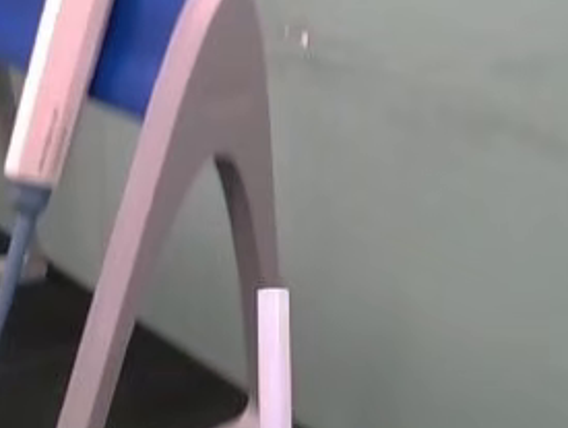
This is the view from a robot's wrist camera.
> Say which is nearer to the lens: the point at [385, 271] or the point at [203, 193]. Answer in a sentence.
That would be the point at [385, 271].
> whats closer to the camera the point at [412, 296] or the point at [110, 199]
Tell me briefly.
Closer: the point at [412, 296]
> Which of the point at [118, 3] and the point at [85, 191] is at the greater distance from the camera? Answer in a sentence.
The farther one is the point at [85, 191].
> Please tell me the depth of the point at [34, 7] as seen from the camera. I need it in cm. Answer in a sentence.
It's 45.9 cm away.
